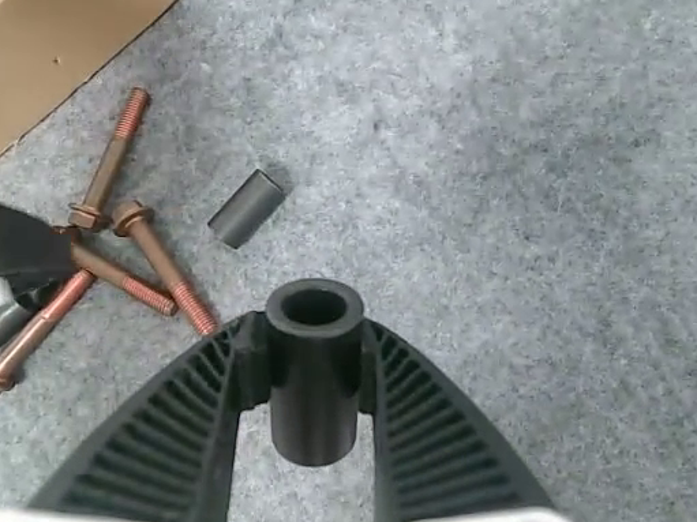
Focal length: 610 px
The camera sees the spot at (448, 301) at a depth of 25.8 cm.
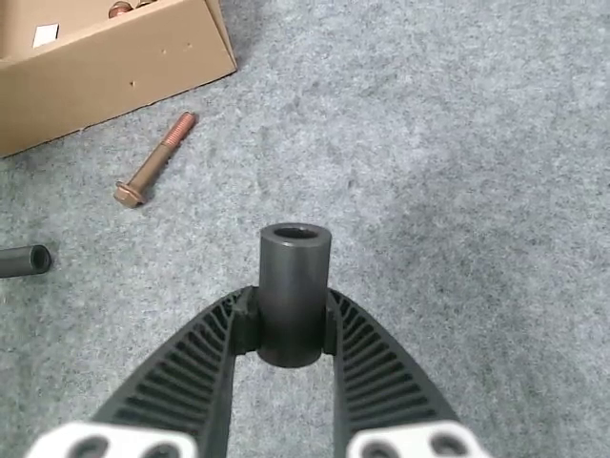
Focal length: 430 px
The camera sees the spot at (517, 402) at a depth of 21.3 cm.
